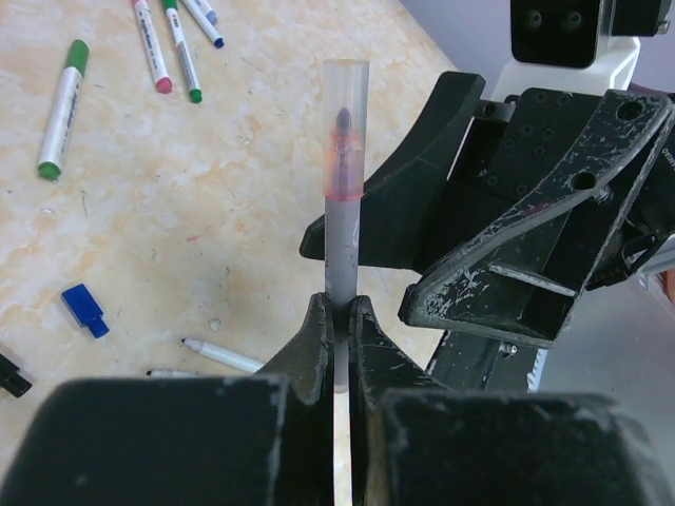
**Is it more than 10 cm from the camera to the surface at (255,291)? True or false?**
true

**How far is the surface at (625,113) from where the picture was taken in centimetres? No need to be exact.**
15 cm or so.

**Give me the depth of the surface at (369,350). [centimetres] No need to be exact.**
Estimated at 9 cm.

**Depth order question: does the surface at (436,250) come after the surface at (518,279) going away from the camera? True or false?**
true

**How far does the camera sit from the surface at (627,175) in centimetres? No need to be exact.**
Its depth is about 15 cm.

